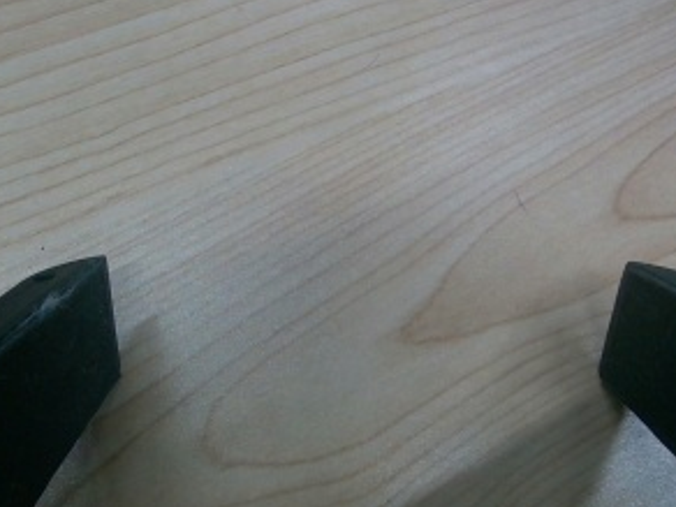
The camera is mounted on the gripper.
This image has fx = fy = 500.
(1) Estimate the camera's range to the pale wooden table near (x=320, y=135). I need it in centimetres.
Solution: roughly 12.4cm
(2) Estimate the camera's range to the point at (x=598, y=348). I need it in centimetres.
Solution: roughly 10.4cm
(3) Estimate the camera's range to the point at (x=621, y=427). I need it in centimetres.
Solution: roughly 9.7cm
(4) Estimate the camera's range to the point at (x=218, y=28). I need it in centimetres.
Solution: roughly 13.8cm
(5) Estimate the camera's range to the point at (x=225, y=489). I need it in centimetres.
Solution: roughly 8.9cm
(6) Estimate the camera's range to the point at (x=457, y=54). I need it in centimetres.
Solution: roughly 13.7cm
(7) Say the depth of the point at (x=181, y=485). I need it in centimetres.
Solution: roughly 8.9cm
(8) What's the range from the camera to the point at (x=313, y=15) in centimetres?
Solution: roughly 14.1cm
